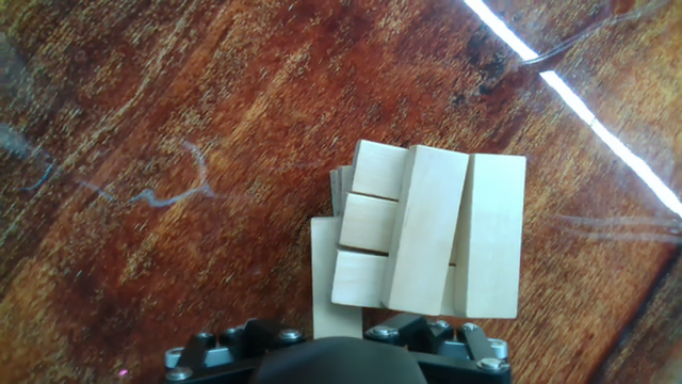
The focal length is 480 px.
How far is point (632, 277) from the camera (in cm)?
34.9
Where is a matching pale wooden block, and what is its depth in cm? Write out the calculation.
Location: (486, 255)
Opposite edges: (482, 317), (492, 155)
Apparent span = sqrt((492 - 482)**2 + (317 - 155)**2) = 162 px
True span ~ 7.4 cm
Distance = focal length * true span / apparent span = 480 * 7.4 / 162 = 21.9 cm
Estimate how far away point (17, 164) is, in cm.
28.6
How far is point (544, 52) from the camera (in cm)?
33.4
